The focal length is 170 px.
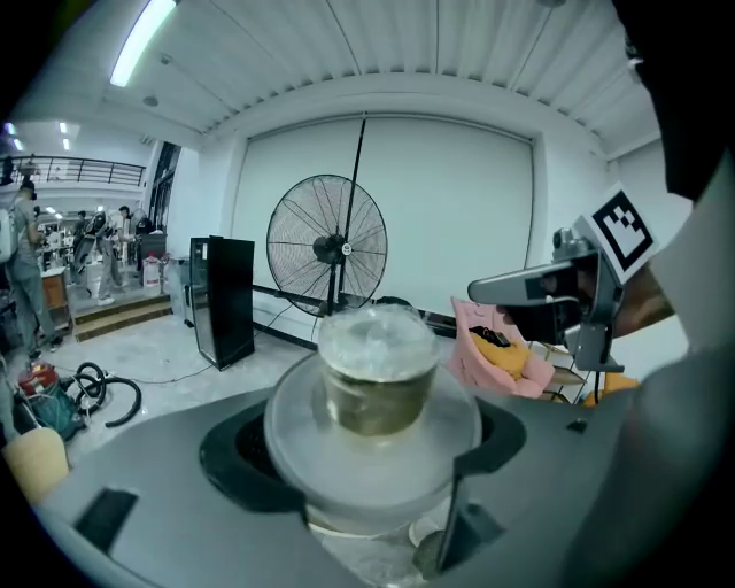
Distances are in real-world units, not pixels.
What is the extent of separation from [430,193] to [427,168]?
270mm

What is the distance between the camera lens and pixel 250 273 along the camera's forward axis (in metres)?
1.349

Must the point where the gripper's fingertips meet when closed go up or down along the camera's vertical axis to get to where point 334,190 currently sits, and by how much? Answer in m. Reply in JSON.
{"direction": "up", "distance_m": 0.645}

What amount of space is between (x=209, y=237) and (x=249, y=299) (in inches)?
25.13

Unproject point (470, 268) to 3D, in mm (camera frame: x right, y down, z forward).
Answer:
(970, -270, 1485)

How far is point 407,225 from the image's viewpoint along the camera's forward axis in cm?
156.3

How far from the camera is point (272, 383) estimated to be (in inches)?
49.14

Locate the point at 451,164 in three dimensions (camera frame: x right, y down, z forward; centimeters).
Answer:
(81.6, -127.7, 133.8)

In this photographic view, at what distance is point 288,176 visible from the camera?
5.749ft

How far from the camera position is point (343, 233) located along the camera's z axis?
0.976 meters

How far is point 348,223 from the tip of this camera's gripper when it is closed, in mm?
986

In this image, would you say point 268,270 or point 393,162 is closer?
point 393,162

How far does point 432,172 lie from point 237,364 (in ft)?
8.467

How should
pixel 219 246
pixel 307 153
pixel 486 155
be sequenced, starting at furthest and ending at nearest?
pixel 307 153
pixel 486 155
pixel 219 246

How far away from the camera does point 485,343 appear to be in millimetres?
995

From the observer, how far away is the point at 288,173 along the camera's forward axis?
1747 millimetres

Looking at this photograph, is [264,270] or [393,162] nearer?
[393,162]

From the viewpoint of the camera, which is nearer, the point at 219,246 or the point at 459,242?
the point at 219,246

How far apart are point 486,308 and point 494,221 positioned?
836 millimetres

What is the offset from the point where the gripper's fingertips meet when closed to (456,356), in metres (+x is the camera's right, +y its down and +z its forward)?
(0.628, 0.375, 1.013)

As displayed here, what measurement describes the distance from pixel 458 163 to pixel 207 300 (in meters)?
2.490

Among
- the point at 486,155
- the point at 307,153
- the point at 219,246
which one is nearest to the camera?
the point at 219,246

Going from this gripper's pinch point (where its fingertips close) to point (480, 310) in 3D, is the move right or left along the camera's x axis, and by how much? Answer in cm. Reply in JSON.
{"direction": "right", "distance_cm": 92.1}

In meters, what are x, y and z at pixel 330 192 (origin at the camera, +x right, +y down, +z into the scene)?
(-0.205, -0.577, 0.861)

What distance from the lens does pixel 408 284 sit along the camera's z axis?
165.6cm

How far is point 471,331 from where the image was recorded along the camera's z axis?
1.123 m

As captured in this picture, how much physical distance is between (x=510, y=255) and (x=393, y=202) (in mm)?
1245
